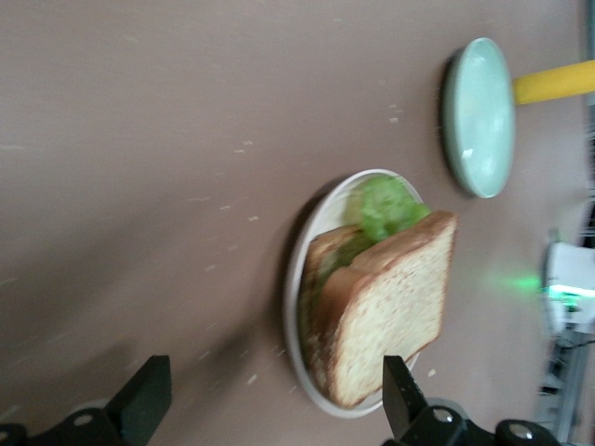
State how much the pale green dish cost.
The photo can't show what the pale green dish cost, so I can't tell.
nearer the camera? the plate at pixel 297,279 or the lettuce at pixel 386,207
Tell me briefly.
The plate, it seems.
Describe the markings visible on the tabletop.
The brownish tabletop has small, pale streaks and flecks scattered across it.
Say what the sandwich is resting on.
The sandwich is resting on a white plate.
